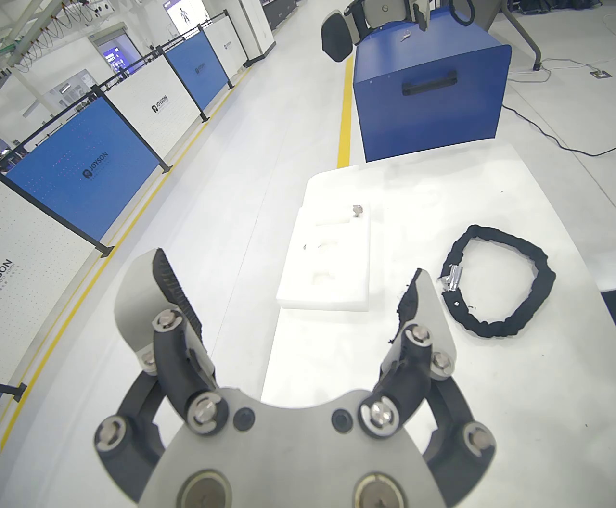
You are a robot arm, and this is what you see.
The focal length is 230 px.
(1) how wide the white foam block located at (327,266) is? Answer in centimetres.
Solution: Approximately 20.2 cm
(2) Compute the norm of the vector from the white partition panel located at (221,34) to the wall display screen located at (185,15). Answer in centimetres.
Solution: Approximately 109.2 cm
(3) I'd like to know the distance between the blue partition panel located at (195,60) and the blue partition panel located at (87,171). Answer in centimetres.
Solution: Approximately 294.5 cm
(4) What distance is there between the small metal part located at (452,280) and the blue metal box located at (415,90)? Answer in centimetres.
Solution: Approximately 54.9 cm
